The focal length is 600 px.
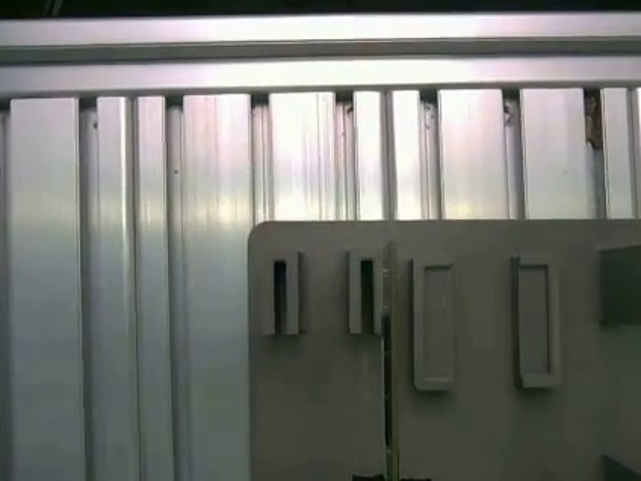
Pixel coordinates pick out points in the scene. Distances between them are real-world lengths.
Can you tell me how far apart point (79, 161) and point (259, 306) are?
11.4 cm

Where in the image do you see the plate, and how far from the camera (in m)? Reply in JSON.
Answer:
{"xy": [492, 416], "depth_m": 0.262}

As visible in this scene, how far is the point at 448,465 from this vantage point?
260 mm

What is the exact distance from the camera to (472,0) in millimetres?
1116

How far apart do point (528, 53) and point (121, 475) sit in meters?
0.274

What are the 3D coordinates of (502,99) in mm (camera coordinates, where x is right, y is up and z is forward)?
(87, 67, 285)

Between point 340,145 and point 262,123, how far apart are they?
0.127 feet

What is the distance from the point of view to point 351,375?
0.265 m

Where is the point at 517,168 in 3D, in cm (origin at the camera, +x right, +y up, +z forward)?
(9.4, 3.4, 28.2)

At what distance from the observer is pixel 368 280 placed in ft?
0.856

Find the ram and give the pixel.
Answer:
(392, 356)

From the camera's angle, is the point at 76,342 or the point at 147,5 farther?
the point at 147,5

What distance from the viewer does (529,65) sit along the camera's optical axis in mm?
285

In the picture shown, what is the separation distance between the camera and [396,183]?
0.281m

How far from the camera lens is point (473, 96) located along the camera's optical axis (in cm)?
28.4

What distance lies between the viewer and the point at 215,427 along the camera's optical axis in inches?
10.72

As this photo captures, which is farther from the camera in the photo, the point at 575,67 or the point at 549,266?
the point at 575,67

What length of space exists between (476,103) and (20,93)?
0.213m

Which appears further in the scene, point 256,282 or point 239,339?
point 239,339
